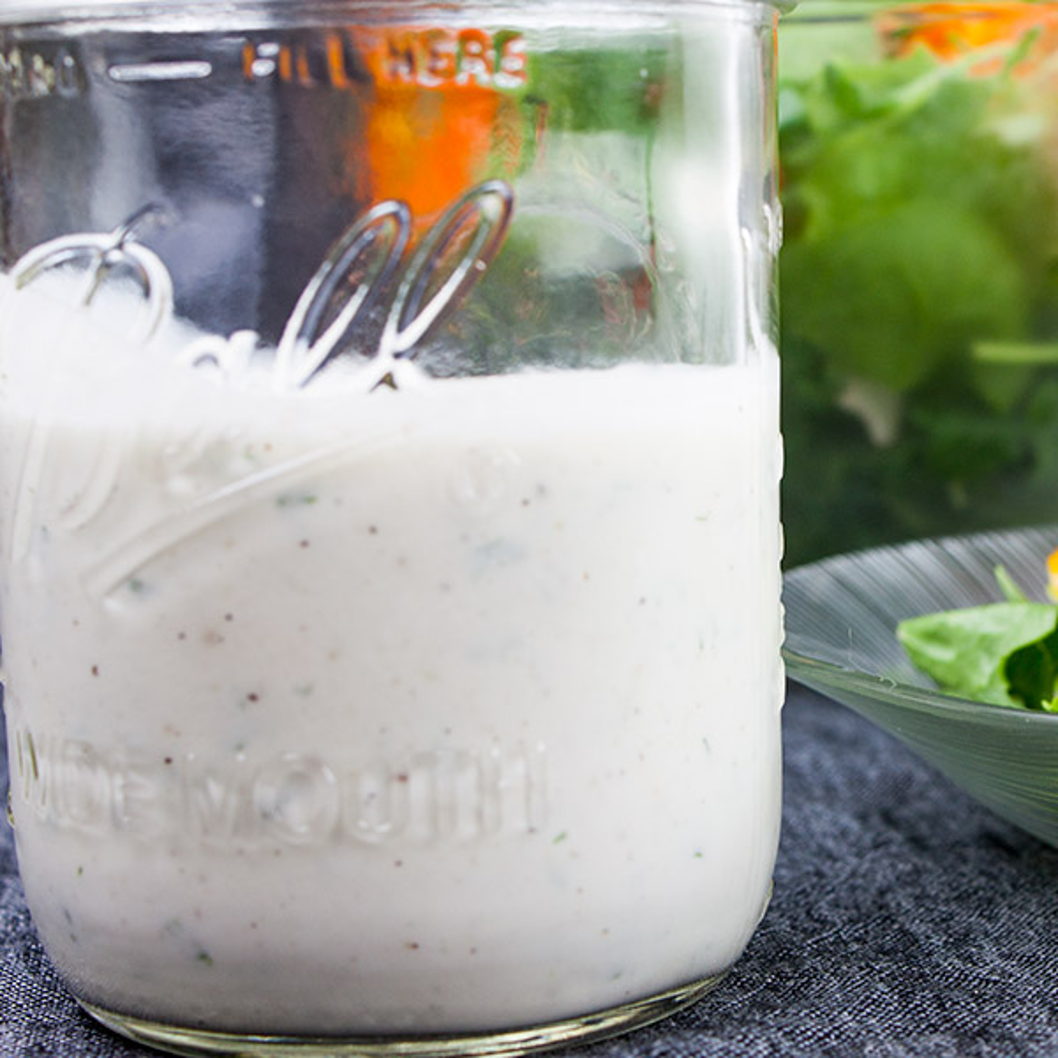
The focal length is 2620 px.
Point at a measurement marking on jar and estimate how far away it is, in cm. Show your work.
Pixel: (161, 71)
Edges: (110, 74), (214, 69)
Span in the image = √((214 − 110)² + (74 − 69)²) = 104 px
True span ≈ 1.3 cm
Distance from the camera = focal length × true span ÷ span in the image = 2620 × 1.3 ÷ 104 = 32.8 cm
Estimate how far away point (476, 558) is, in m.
0.334
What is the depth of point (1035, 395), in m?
0.511
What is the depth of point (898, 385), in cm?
51.0
